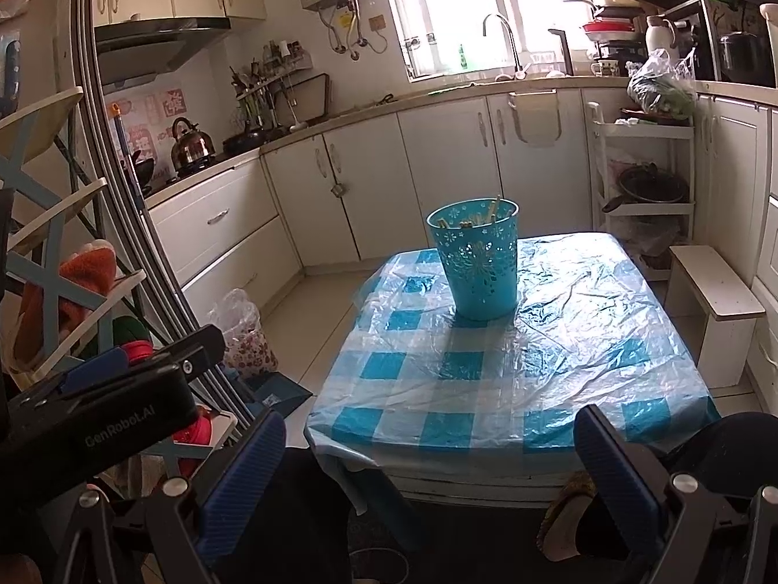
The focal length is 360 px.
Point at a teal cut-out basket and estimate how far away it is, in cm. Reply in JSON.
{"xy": [476, 257], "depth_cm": 47.1}
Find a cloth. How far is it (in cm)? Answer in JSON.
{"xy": [425, 388], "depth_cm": 43.8}
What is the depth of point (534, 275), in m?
0.614
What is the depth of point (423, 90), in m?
1.650
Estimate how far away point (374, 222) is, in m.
1.598
